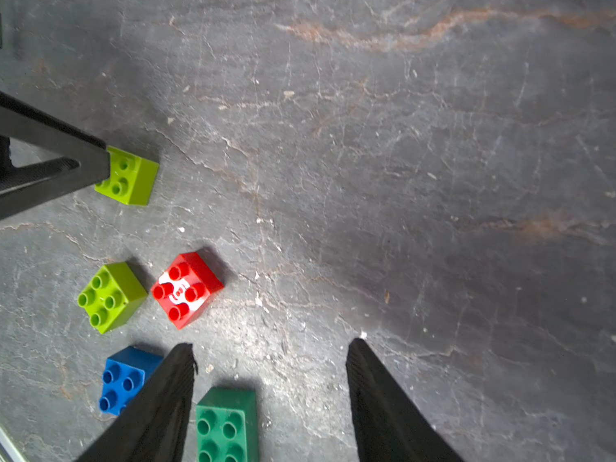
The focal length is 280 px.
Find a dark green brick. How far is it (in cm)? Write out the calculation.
Position in the image: (227, 422)
Edges: (196, 425), (258, 423)
Span in pixels = √((258 - 196)² + (425 - 423)²) = 62 px
Actual span ≈ 3.6 cm
Depth = focal length · actual span / span in pixels = 280 · 3.6 / 62 = 16.3 cm
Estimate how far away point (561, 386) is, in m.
0.132
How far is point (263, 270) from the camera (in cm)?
17.7
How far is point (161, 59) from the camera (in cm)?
21.0
